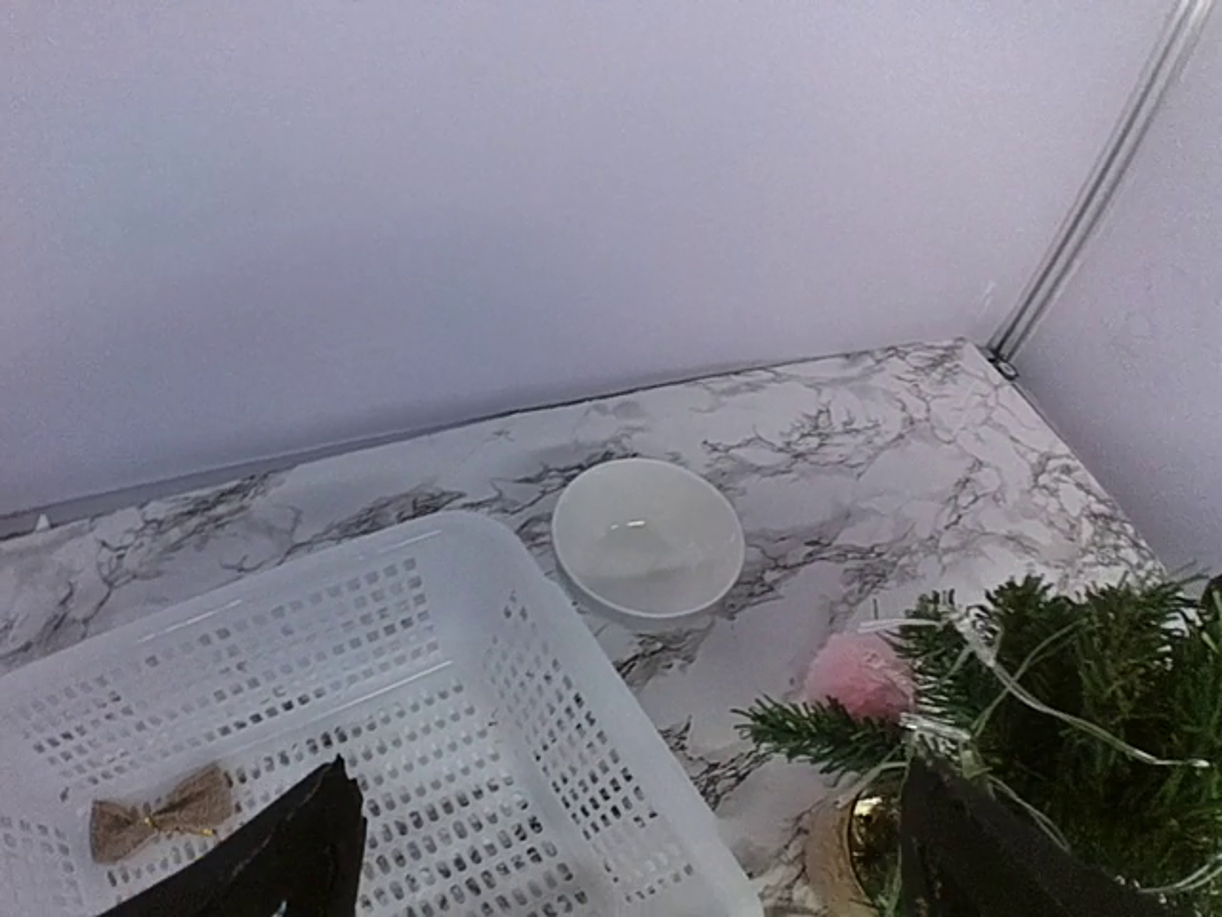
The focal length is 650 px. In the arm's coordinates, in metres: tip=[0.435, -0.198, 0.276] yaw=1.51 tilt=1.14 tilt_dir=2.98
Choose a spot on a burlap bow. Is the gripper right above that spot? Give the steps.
Burlap bow: pixel (197, 803)
Going straight down, the gripper lands at: (527, 888)
Offset right in the image ≈ -0.194 m
Offset up in the image ≈ 0.018 m
Image right, in the arm's axes = (cos(yaw), sin(yaw)) = (cos(1.51), sin(1.51)) = (0.061, 0.998)
Image up, in the arm's axes = (-sin(yaw), cos(yaw)) = (-0.998, 0.061)
Move = offset right × image right + offset up × image up = -0.194 × (0.061, 0.998) + 0.018 × (-0.998, 0.061) = (-0.030, -0.193) m
Target = tip + move = (0.435, -0.198) + (-0.030, -0.193) = (0.405, -0.391) m
Distance to move = √((-0.030)² + (-0.193)²) = 0.195 m
Lined up (within 0.02 m)? 0.195 ≥ 0.02, so no
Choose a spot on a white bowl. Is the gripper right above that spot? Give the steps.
White bowl: pixel (646, 539)
Going straight down, the gripper lands at: (527, 888)
Offset right in the image ≈ 0.065 m
Offset up in the image ≈ 0.222 m
Image right, in the arm's axes = (cos(yaw), sin(yaw)) = (cos(1.51), sin(1.51)) = (0.061, 0.998)
Image up, in the arm's axes = (-sin(yaw), cos(yaw)) = (-0.998, 0.061)
Move = offset right × image right + offset up × image up = 0.065 × (0.061, 0.998) + 0.222 × (-0.998, 0.061) = (-0.218, 0.078) m
Target = tip + move = (0.435, -0.198) + (-0.218, 0.078) = (0.217, -0.120) m
Distance to move = √((-0.218)² + 0.078²) = 0.232 m
Lined up (within 0.02 m)? 0.232 ≥ 0.02, so no
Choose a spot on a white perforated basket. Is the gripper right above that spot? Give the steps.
White perforated basket: pixel (413, 650)
Going straight down, the gripper lands at: (527, 888)
Offset right in the image ≈ -0.075 m
Offset up in the image ≈ 0.130 m
Image right, in the arm's axes = (cos(yaw), sin(yaw)) = (cos(1.51), sin(1.51)) = (0.061, 0.998)
Image up, in the arm's axes = (-sin(yaw), cos(yaw)) = (-0.998, 0.061)
Move = offset right × image right + offset up × image up = -0.075 × (0.061, 0.998) + 0.130 × (-0.998, 0.061) = (-0.134, -0.067) m
Target = tip + move = (0.435, -0.198) + (-0.134, -0.067) = (0.301, -0.265) m
Distance to move = √((-0.134)² + (-0.067)²) = 0.150 m
Lined up (within 0.02 m)? 0.150 ≥ 0.02, so no
